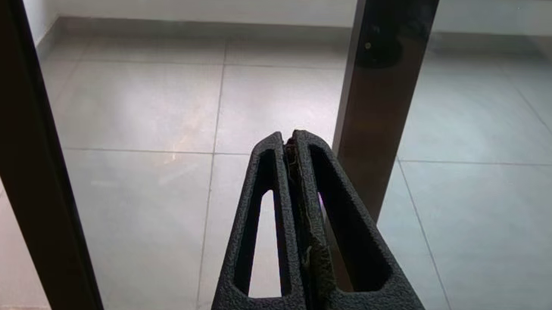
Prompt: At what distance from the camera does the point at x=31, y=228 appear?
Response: The point at x=31, y=228 appears at a camera distance of 73.6 centimeters.

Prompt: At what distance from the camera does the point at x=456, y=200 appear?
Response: The point at x=456, y=200 appears at a camera distance of 78.0 centimeters.

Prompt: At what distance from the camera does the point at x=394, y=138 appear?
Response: The point at x=394, y=138 appears at a camera distance of 69.1 centimeters.

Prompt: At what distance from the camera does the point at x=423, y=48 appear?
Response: The point at x=423, y=48 appears at a camera distance of 59.7 centimeters.

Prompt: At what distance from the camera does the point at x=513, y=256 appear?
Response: The point at x=513, y=256 appears at a camera distance of 88.8 centimeters.

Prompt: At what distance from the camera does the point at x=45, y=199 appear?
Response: The point at x=45, y=199 appears at a camera distance of 70.3 centimeters.

